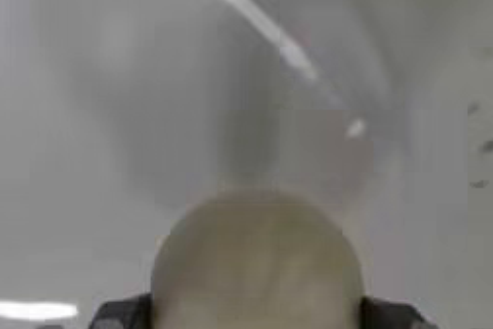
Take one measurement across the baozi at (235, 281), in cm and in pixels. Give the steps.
Real span ≈ 7.6 cm
Edges: (151, 281), (362, 281)
Span in the image = 362 - 151 = 211 px
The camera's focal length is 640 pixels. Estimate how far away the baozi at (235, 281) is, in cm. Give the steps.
Distance = focal length · real span / span in the image = 640 · 7.6 / 211 = 23.1 cm
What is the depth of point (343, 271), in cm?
22.8
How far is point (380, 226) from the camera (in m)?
0.319
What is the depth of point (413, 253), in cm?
33.7
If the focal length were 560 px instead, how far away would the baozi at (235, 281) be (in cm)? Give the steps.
Distance = focal length · real span / span in the image = 560 · 7.6 / 211 = 20.2 cm
